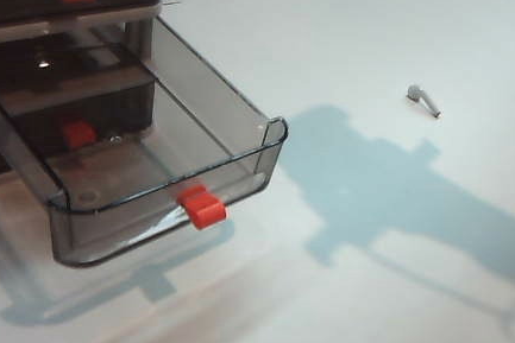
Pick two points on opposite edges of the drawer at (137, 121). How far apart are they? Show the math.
Actual size ≈ 12.2 cm
Edge pixels: (9, 164), (235, 90)
Size in the image = sqrt((235 - 9)^2 + (164 - 90)^2) = 238 px
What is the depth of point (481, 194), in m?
0.468
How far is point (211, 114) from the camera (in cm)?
33.4
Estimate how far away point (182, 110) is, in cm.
35.8
